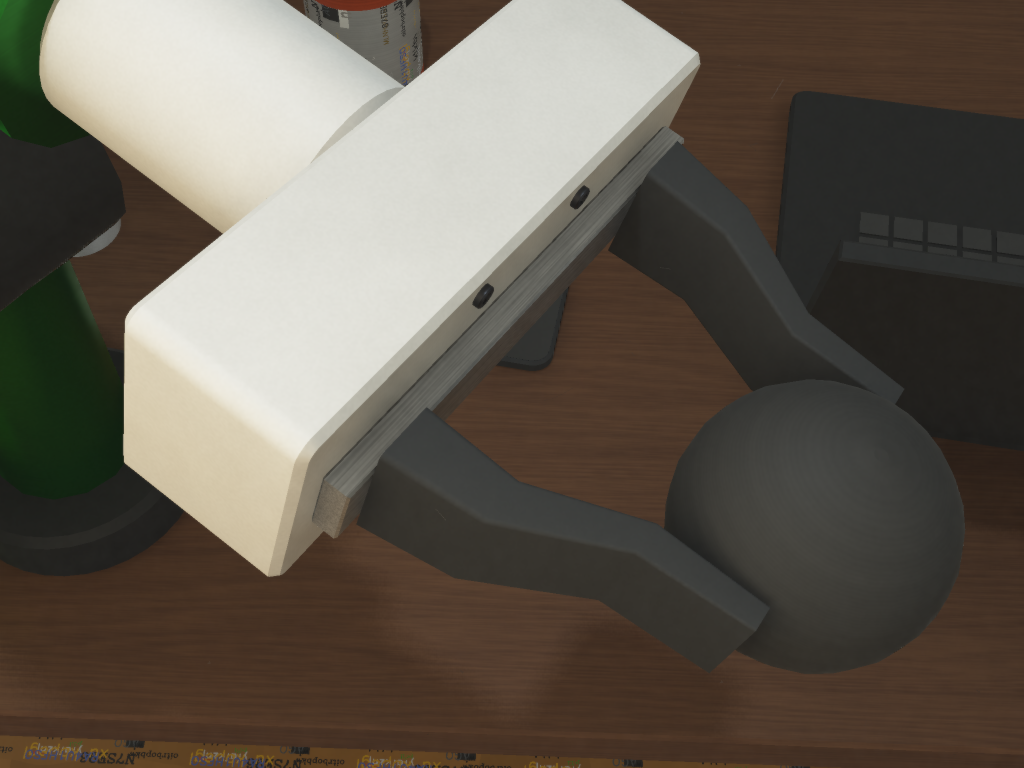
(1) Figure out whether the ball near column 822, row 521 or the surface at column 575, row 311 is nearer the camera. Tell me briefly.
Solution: The ball near column 822, row 521 is nearer the lens.
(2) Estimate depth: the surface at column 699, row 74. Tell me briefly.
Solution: The surface at column 699, row 74 sits about 81.9 centimeters away.
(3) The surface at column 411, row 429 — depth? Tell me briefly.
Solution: The depth is 22.3 centimeters.
